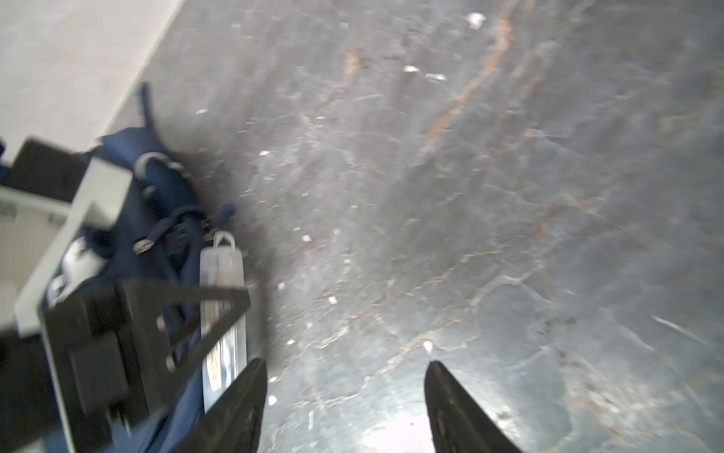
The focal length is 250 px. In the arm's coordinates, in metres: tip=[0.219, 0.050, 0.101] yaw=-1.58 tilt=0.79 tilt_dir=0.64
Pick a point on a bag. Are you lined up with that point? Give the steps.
Bag: at (164, 188)
Going straight down, the gripper lands at: (416, 322)
Gap right in the picture ≈ -0.253 m
Gap up in the picture ≈ 0.113 m
Picture right, in the arm's axes = (cos(yaw), sin(yaw)) = (cos(-1.58), sin(-1.58)) = (-0.009, -1.000)
Picture up, in the arm's axes = (-sin(yaw), cos(yaw)) = (1.000, -0.009)
Move = gap right × picture right + gap up × picture up = -0.253 × (-0.009, -1.000) + 0.113 × (1.000, -0.009) = (0.115, 0.252) m
Goal = tip + move = (0.219, 0.050) + (0.115, 0.252) = (0.334, 0.302) m
Length of the move = √(0.115² + 0.252²) = 0.277 m
Lined up (within 0.02 m)? 0.277 ≥ 0.02, so no
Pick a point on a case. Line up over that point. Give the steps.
Case: at (221, 275)
Going straight down, the gripper lands at: (416, 322)
Gap right in the picture ≈ -0.132 m
Gap up in the picture ≈ 0.029 m
Picture right, in the arm's axes = (cos(yaw), sin(yaw)) = (cos(-1.58), sin(-1.58)) = (-0.009, -1.000)
Picture up, in the arm's axes = (-sin(yaw), cos(yaw)) = (1.000, -0.009)
Move = gap right × picture right + gap up × picture up = -0.132 × (-0.009, -1.000) + 0.029 × (1.000, -0.009) = (0.030, 0.132) m
Goal = tip + move = (0.219, 0.050) + (0.030, 0.132) = (0.249, 0.182) m
Length of the move = √(0.030² + 0.132²) = 0.135 m
Lined up already (within 0.02 m)? 0.135 ≥ 0.02, so no
